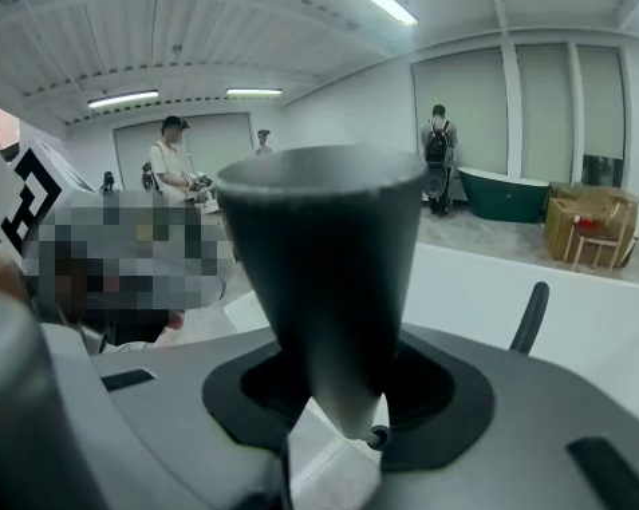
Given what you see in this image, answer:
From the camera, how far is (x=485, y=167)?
2337mm

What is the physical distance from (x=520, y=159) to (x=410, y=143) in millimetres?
1919

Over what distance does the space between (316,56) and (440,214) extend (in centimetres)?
364.4

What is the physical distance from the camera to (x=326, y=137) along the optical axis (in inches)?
178.52

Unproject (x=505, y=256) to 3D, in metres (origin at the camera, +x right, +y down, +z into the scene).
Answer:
(1.733, 0.078, 1.440)

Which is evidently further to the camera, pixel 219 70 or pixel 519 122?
pixel 219 70

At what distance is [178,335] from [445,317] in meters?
1.803

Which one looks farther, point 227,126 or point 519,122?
point 227,126

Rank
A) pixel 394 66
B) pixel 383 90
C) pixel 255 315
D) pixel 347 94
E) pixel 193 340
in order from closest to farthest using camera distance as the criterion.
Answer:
pixel 255 315 → pixel 193 340 → pixel 394 66 → pixel 383 90 → pixel 347 94

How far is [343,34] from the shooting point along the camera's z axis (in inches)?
68.49

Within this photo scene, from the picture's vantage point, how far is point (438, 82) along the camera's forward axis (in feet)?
7.235

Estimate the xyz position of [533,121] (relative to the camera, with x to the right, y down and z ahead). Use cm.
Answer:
(292.4, -177.0, 144.9)

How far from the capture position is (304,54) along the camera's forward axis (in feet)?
8.474

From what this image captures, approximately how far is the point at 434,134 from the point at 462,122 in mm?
1082

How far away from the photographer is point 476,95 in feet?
6.233

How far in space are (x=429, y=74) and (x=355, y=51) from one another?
1423 millimetres

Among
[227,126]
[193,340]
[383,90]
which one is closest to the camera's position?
[193,340]

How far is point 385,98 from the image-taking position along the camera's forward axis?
119.12 inches

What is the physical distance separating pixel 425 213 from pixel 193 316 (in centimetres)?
310.6

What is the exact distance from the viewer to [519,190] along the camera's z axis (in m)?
1.658

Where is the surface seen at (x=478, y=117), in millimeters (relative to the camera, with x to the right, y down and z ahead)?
(2395, -2067, 2042)

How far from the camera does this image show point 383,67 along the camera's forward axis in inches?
106.55

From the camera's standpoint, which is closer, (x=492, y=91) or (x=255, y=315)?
(x=255, y=315)
